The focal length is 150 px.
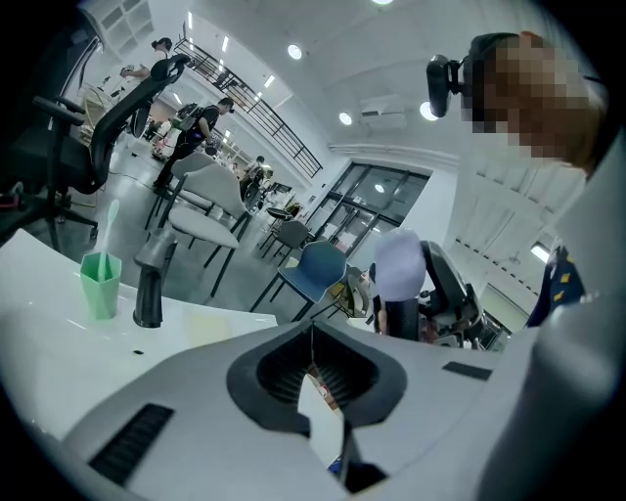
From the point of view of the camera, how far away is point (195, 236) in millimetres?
623

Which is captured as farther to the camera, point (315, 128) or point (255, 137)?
point (315, 128)

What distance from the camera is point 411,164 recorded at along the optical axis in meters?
3.67

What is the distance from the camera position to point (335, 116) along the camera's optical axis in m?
4.47

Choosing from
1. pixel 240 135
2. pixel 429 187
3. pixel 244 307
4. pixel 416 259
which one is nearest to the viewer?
pixel 416 259

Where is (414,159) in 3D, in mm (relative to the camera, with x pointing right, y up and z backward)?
(3194, 2763, -3649)

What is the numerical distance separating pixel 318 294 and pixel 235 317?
0.86 m

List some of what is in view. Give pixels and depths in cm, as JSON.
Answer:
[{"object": "soap", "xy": [399, 267], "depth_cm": 12.5}]

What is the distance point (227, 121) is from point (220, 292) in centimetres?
563.0

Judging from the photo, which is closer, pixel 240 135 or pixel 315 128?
pixel 240 135

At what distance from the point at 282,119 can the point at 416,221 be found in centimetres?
558.0

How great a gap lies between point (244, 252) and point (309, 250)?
3.690 feet

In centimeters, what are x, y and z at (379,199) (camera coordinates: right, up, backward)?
(217.0, 159.3, -439.5)

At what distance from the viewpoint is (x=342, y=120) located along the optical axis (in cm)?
427.9

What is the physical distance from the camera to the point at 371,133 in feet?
14.56

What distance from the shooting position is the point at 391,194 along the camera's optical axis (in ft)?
13.77

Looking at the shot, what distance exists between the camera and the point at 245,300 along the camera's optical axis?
1153mm

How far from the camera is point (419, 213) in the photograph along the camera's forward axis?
3.14 m
